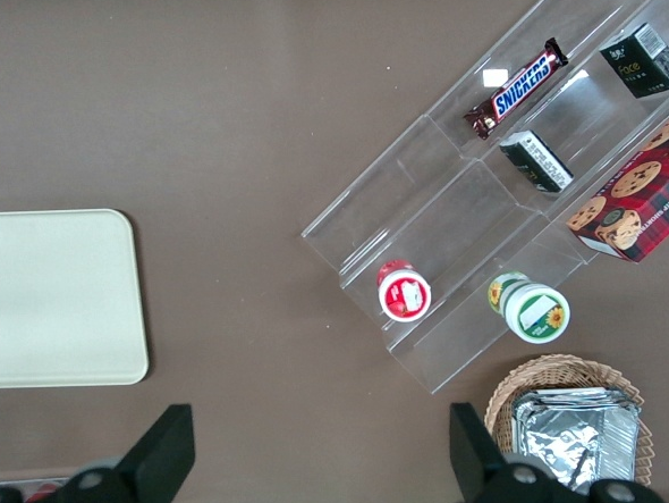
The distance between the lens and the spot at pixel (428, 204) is 23.6 inches.
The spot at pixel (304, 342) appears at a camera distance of 25.5 inches.
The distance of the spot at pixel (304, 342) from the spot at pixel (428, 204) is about 10.2 inches.
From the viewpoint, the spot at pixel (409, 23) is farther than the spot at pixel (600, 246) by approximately 5.1 inches.
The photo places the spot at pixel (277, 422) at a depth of 26.4 inches.
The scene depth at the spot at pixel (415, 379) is 25.6 inches.
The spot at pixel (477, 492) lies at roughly 4.2 inches from the camera.
